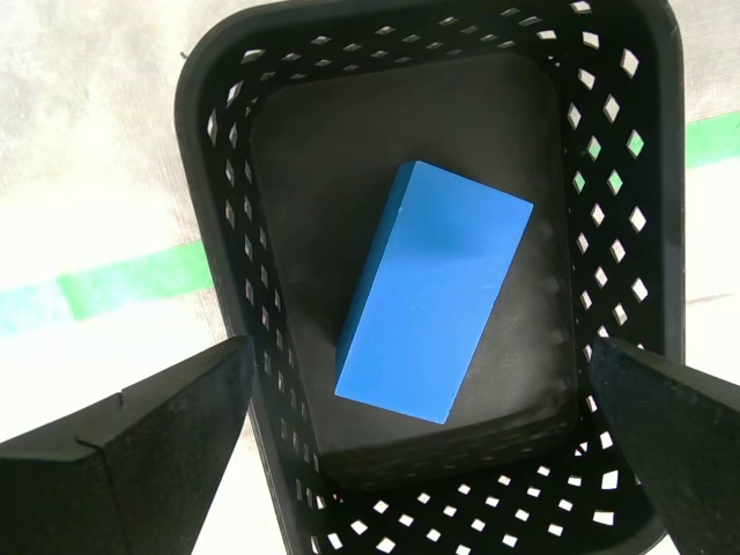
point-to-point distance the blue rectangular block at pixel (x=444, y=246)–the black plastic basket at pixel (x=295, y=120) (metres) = 0.076
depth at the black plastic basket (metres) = 0.169
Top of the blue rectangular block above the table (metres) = 0.044
